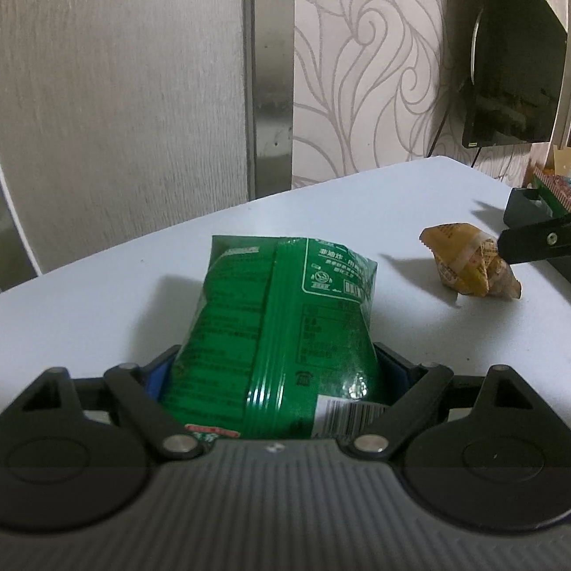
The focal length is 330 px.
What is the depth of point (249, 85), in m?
0.318
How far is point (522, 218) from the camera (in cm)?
27.4
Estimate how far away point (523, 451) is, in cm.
4.5
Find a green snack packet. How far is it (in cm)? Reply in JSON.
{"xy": [277, 357], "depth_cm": 10.1}
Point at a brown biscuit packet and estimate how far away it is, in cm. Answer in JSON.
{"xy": [470, 264], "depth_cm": 19.3}
